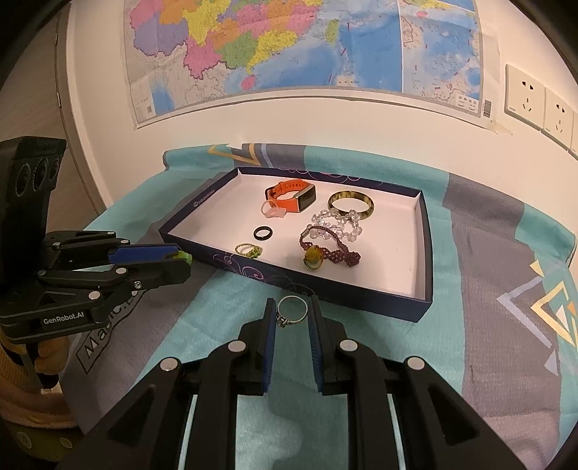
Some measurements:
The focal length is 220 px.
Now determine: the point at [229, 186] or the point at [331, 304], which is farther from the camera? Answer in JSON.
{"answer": "point at [229, 186]"}
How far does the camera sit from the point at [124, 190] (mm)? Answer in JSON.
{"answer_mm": 867}
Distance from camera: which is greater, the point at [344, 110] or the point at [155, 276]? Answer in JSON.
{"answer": "point at [344, 110]"}
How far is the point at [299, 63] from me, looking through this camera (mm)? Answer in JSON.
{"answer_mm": 274}
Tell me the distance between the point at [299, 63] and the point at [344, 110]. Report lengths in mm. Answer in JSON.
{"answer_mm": 116}
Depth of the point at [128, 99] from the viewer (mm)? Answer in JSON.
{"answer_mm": 468}
